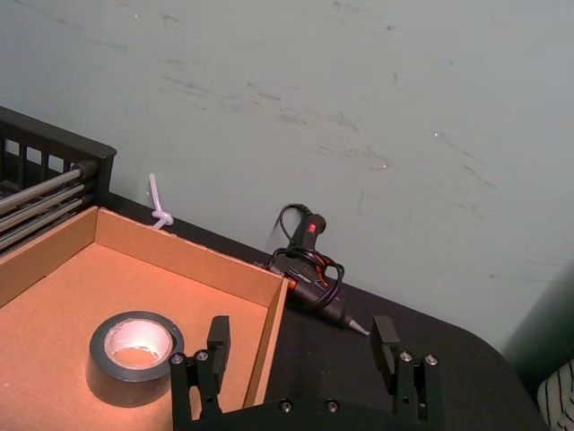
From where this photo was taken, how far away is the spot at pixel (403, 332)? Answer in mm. Estimated at 394mm.
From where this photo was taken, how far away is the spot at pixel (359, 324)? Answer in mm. Estimated at 367mm.
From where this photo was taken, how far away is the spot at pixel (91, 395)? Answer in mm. Estimated at 221mm.
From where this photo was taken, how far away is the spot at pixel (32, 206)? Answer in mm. Estimated at 267mm.
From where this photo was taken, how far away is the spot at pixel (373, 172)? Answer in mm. Estimated at 398mm.
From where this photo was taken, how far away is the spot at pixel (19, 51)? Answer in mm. Estimated at 413mm.
